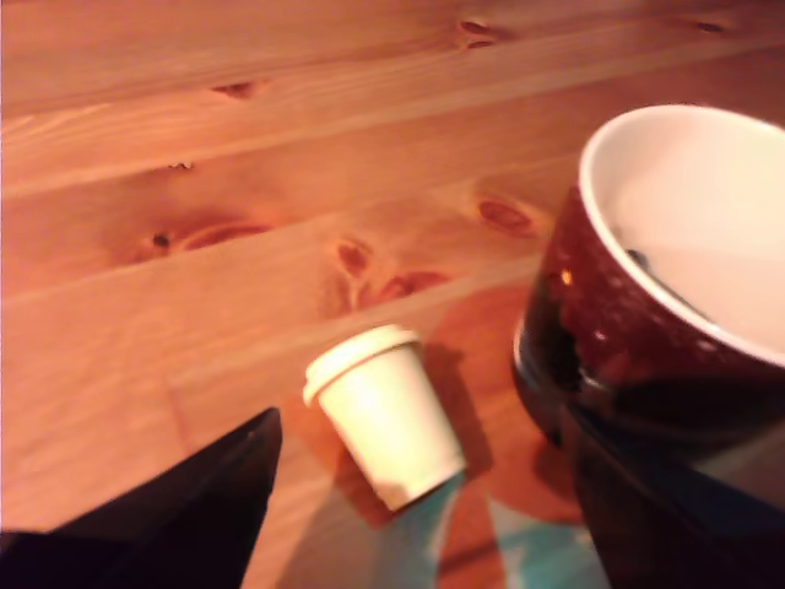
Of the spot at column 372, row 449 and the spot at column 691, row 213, the spot at column 372, row 449 is lower.
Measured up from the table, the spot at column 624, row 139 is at 7.3 centimetres.
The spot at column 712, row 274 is 3.6 centimetres above the table.
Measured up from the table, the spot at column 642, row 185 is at 5.6 centimetres.
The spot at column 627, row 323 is 6.7 centimetres above the table.
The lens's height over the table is 15.9 centimetres.
